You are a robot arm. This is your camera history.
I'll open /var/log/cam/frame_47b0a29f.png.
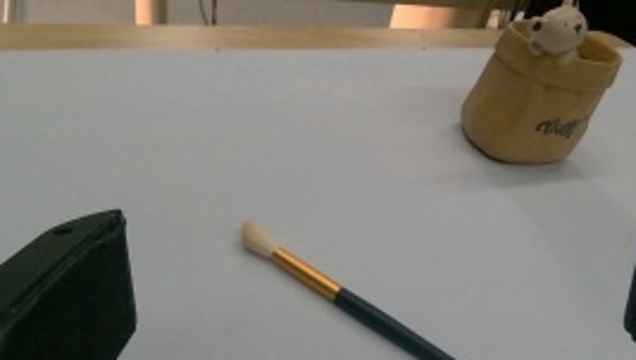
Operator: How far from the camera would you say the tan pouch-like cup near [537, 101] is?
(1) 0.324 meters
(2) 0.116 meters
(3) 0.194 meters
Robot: (1)
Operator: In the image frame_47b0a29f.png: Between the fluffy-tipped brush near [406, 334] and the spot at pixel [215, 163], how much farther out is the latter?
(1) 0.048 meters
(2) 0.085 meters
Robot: (2)
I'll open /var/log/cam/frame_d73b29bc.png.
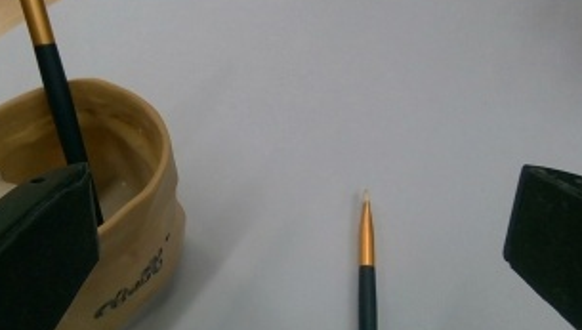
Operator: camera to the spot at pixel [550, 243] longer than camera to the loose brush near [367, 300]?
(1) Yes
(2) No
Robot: (2)
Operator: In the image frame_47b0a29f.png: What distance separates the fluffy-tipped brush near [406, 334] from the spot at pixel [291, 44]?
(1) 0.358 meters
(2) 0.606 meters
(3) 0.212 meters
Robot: (1)
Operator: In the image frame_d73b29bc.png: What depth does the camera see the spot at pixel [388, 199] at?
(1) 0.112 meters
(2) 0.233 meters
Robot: (2)
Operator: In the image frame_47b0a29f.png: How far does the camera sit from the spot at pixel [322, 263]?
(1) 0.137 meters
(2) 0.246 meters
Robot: (2)
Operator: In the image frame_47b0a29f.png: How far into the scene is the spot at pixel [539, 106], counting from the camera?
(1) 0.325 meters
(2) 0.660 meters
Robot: (1)
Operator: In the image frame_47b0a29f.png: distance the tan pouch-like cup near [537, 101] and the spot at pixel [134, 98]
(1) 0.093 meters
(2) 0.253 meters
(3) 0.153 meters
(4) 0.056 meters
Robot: (2)
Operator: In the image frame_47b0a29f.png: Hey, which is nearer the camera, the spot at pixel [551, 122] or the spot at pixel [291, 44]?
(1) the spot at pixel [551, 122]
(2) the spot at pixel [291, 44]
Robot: (1)
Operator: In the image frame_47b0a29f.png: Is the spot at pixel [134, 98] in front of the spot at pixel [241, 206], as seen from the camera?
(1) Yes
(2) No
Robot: (2)
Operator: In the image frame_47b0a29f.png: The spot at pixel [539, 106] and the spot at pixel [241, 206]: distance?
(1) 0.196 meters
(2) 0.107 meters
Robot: (1)
